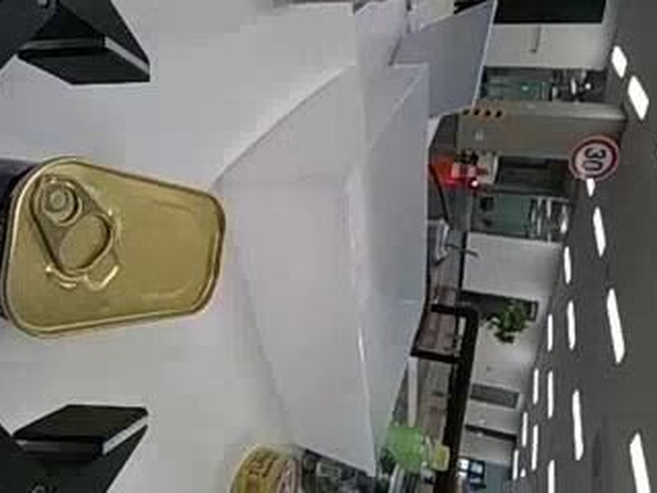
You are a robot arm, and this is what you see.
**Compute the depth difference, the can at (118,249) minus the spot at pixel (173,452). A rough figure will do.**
-5in

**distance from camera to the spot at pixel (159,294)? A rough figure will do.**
7in

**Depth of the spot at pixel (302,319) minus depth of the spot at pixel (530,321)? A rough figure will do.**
-315in

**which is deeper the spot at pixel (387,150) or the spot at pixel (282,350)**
the spot at pixel (387,150)

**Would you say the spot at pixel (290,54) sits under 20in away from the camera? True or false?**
true

